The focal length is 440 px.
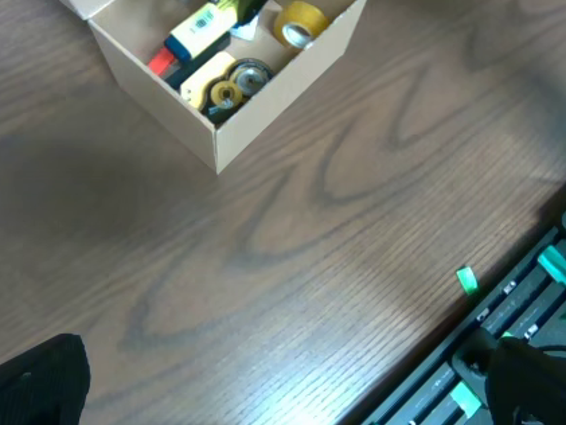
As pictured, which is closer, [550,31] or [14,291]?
[14,291]

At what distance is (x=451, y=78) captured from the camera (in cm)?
47.0

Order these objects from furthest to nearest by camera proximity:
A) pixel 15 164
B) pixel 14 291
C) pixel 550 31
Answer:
pixel 550 31 > pixel 15 164 > pixel 14 291

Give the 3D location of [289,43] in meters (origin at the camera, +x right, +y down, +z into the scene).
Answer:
(0.007, -0.170, 0.437)

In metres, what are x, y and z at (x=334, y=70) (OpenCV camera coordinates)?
(0.054, -0.149, 0.455)

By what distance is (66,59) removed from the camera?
1.393ft

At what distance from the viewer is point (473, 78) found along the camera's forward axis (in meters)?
0.474

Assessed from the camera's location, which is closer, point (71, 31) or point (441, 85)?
point (71, 31)

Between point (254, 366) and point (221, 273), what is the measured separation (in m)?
0.085

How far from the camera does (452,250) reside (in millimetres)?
421

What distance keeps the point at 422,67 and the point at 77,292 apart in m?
0.409

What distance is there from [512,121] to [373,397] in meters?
0.320

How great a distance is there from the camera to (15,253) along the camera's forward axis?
376 millimetres

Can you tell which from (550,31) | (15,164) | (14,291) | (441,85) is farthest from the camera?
(550,31)

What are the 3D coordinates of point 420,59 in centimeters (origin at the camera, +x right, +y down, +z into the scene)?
(15.0, -16.6, 47.1)

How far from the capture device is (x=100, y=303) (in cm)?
37.4

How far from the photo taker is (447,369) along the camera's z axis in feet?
1.226

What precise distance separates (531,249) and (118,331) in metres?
0.383

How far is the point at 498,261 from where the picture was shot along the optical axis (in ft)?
1.391

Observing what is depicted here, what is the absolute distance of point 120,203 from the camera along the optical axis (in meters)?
0.396

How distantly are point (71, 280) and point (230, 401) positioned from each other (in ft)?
0.559

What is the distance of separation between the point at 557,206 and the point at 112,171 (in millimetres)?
444

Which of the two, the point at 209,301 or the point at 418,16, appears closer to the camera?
the point at 209,301
